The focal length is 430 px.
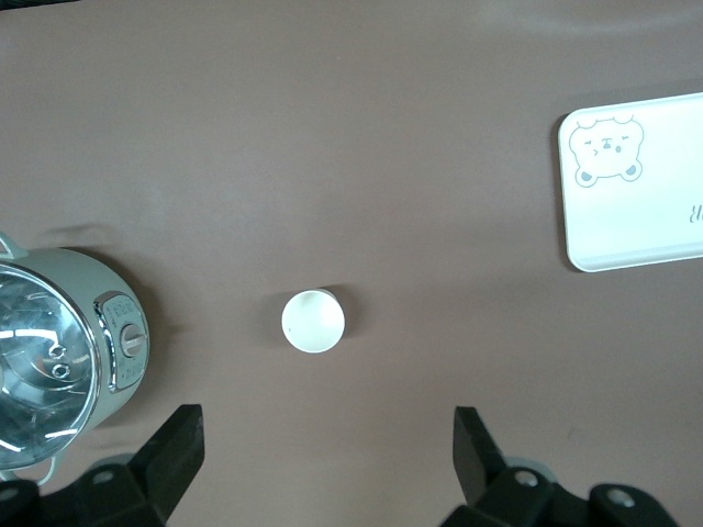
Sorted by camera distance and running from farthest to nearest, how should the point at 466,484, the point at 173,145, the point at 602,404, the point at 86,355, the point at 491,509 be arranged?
1. the point at 602,404
2. the point at 173,145
3. the point at 86,355
4. the point at 466,484
5. the point at 491,509

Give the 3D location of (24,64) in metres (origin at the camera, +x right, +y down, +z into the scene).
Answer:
(-0.438, -0.271, 0.562)

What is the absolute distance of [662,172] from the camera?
0.582 m

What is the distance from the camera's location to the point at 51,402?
0.536 meters

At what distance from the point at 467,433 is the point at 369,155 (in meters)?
0.493

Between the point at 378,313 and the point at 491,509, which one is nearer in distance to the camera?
the point at 491,509

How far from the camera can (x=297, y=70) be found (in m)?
0.566

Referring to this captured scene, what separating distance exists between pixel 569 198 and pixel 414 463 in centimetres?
44.1

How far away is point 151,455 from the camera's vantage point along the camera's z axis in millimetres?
118

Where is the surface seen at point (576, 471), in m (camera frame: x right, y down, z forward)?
(0.331, 0.305, 0.632)

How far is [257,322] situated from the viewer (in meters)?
0.604

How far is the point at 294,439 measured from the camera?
62.4 cm

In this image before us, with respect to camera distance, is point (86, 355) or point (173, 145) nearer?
point (86, 355)

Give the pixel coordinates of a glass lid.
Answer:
(56, 351)

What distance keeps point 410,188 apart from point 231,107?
0.871 ft

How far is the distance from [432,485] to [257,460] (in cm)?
26.3

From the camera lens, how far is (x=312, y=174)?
581mm

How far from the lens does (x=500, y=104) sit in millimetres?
573
